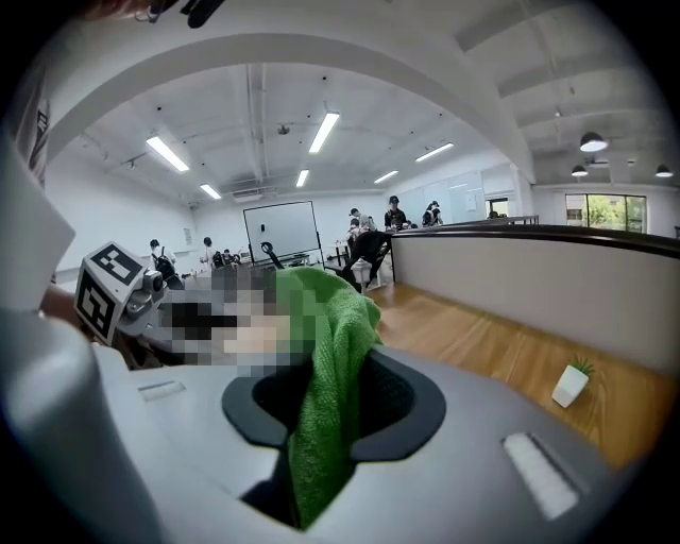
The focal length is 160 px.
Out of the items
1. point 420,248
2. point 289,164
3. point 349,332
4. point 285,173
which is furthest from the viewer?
point 285,173

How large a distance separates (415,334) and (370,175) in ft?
20.90

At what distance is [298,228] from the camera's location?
275.7 centimetres

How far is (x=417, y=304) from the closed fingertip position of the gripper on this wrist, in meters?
0.55

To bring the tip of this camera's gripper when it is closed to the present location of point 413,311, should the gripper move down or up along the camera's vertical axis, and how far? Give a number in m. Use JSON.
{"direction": "down", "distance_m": 0.099}

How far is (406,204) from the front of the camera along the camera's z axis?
559.1cm

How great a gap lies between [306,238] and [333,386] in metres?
2.87

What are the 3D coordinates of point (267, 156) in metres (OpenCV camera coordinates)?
(-1.922, -3.035, 3.684)

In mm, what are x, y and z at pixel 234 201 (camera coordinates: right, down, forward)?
(-3757, -2412, 5029)

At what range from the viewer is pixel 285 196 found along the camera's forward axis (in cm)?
516.9

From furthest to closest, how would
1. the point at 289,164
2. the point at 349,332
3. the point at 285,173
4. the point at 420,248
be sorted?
1. the point at 285,173
2. the point at 289,164
3. the point at 420,248
4. the point at 349,332

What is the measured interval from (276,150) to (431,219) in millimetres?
4474

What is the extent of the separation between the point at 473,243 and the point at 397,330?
0.36 m

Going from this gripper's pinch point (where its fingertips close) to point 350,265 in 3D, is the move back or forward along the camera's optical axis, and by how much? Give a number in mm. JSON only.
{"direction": "forward", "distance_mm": 701}

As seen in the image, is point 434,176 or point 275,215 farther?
point 434,176

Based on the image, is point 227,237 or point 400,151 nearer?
point 400,151

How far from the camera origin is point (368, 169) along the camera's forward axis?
5279mm

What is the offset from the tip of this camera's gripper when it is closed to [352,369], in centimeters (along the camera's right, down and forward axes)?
(1.5, 0.6, -2.3)

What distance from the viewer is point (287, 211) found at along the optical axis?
2.66 meters

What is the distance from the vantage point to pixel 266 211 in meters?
2.53

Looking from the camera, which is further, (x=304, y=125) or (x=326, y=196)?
(x=326, y=196)

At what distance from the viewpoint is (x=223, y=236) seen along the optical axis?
5146 mm

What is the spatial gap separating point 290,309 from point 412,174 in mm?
6578

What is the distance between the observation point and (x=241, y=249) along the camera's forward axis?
5.38 m

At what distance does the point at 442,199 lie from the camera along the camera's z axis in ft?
14.30

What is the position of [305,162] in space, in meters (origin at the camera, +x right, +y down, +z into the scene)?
(-0.998, -3.291, 4.439)

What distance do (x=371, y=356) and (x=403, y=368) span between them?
2.0cm
